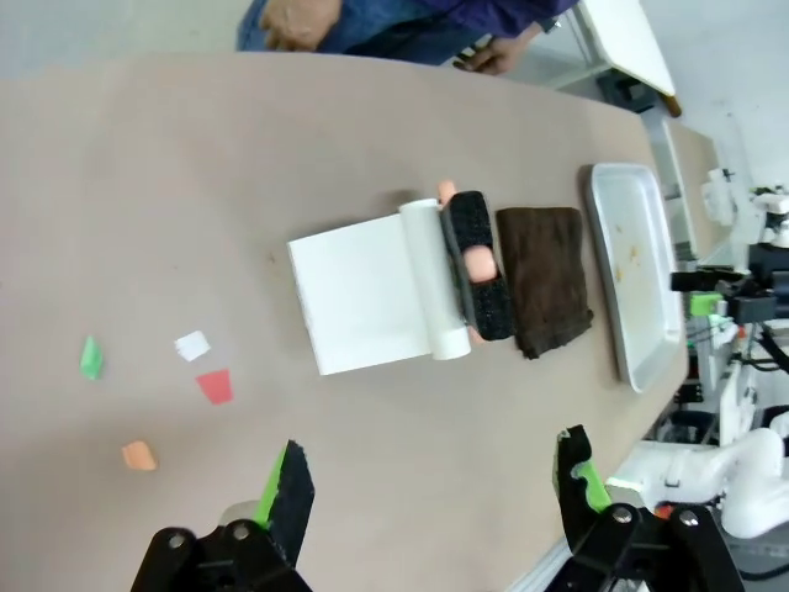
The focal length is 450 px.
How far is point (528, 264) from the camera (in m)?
0.484
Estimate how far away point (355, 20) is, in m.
0.472
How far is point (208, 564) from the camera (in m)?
0.088
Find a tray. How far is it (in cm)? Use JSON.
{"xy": [634, 246], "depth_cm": 70.4}
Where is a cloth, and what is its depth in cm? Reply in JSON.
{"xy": [538, 237], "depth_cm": 50.1}
